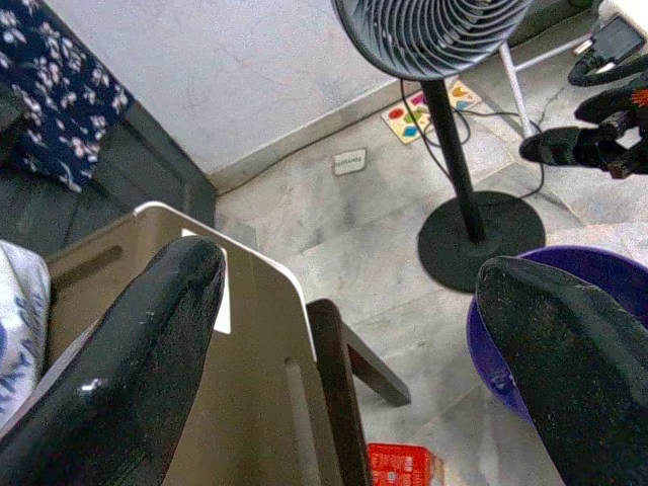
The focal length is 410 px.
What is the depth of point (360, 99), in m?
1.391
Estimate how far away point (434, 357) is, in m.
0.898
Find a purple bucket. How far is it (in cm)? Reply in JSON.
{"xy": [613, 272], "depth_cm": 60.7}
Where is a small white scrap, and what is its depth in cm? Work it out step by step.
Location: (347, 162)
Edges: (333, 166), (365, 159)
Apparent span = sqrt((365 - 333)^2 + (166 - 159)^2) = 33 px
Physical span: about 10.7 cm
Depth = focal length * physical span / apparent span = 410 * 10.7 / 33 = 132.9 cm
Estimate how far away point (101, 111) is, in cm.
99.1
